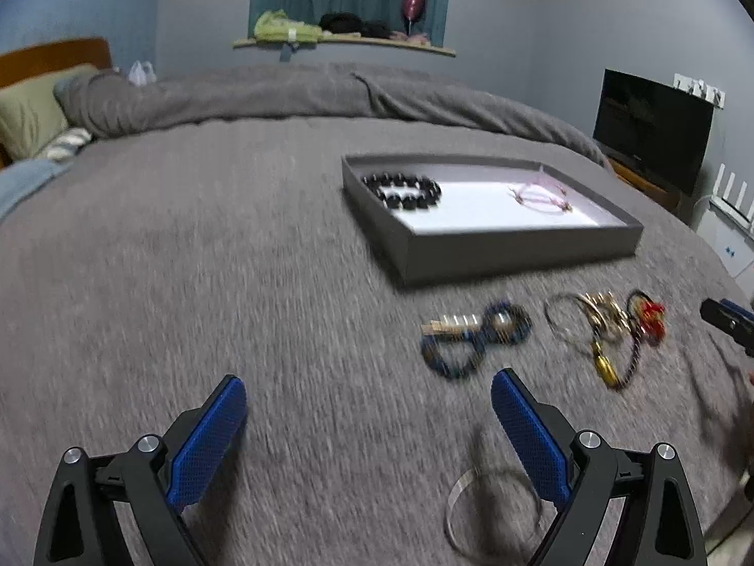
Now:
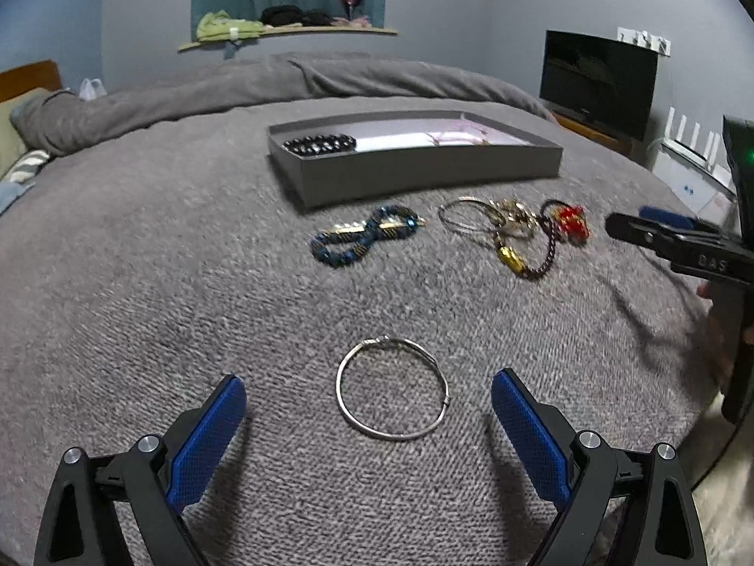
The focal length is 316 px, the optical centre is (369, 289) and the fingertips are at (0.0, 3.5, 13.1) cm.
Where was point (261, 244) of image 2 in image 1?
[360, 334]
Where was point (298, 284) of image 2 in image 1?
[413, 403]
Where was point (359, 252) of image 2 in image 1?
[476, 362]
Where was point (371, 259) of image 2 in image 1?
[486, 371]
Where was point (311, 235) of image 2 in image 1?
[418, 329]
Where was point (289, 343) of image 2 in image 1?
[401, 470]
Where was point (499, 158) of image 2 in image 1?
[594, 241]
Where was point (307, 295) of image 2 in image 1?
[423, 416]
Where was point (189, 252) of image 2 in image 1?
[264, 325]
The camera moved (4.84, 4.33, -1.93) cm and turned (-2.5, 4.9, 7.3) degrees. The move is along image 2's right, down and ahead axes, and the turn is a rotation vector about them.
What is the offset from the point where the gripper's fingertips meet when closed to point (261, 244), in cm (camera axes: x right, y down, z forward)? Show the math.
Same point in image 1: (360, 334)
Lens distortion: small
Without the rotation = (360, 334) rotated by (2.5, -4.9, -7.3) degrees = (338, 323)
Shift in y = 323 − 244 = 79 px
Pixels from centre = 323 − 289 = 34 px
Depth = (focal length × move down − pixels from centre × move ahead) ÷ shift = (316 × 4.33 − 34 × (-1.93)) ÷ 79 = (1368.28 − (-65.62)) ÷ 79 = 1433.9 ÷ 79 = 18.2 cm
Right of the camera ≈ -6.5 cm
Down from the camera ≈ -2.7 cm
Offset = (right, down, depth) − fingertips = (-6.5, -2.7, 18.2) − (0.0, 3.5, 13.1) = (-6.5, -6.2, 5.1) cm
Between the fingers? no
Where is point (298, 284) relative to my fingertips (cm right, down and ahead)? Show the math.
Same point in image 1: (413, 403)
Lens distortion: small
Without the rotation = (413, 403) rotated by (2.5, -4.9, -7.3) degrees = (398, 382)
Shift in x = 398 − 298 = 100 px
Pixels from centre = 398 − 369 = 29 px
Depth = (focal length × move right − pixels from centre × move ahead) ÷ shift = (316 × 4.84 − 29 × (-1.93)) ÷ 100 = (1529.44 − (-55.97)) ÷ 100 = 1585.41 ÷ 100 = 15.9 cm
Right of the camera = (x − centre x) × depth ÷ focal length = (298 − 369) × 15.9 ÷ 316 = -3.6 cm
Down from the camera = (y − centre y) × depth ÷ focal length = (284 − 289) × 15.9 ÷ 316 = -0.3 cm
Offset = (right, down, depth) − fingertips = (-3.6, -0.3, 15.9) − (0.0, 3.5, 13.1) = (-3.6, -3.8, 2.8) cm
Between the fingers? no
